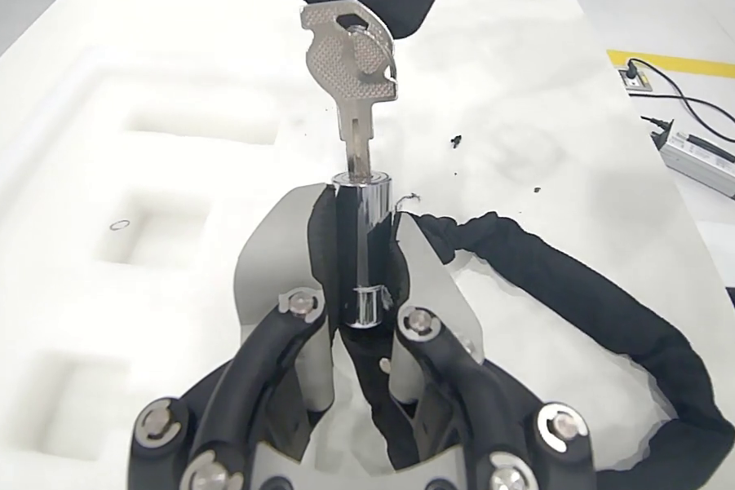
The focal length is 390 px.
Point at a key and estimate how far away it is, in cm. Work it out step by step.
Pixel: (344, 70)
Endpoints: (343, 0), (364, 170)
Size in the image = √((364 - 343)² + (170 - 0)²) = 171 px
Real size ≈ 4.5 cm
Depth = focal length · real size / size in the image = 390 · 4.5 / 171 = 10.3 cm
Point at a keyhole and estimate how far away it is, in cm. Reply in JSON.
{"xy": [358, 180], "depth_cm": 11.5}
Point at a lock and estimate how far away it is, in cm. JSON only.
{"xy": [364, 274], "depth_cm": 11.9}
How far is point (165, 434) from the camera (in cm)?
7.0
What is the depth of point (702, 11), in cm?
174.7
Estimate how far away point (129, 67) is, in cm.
28.3
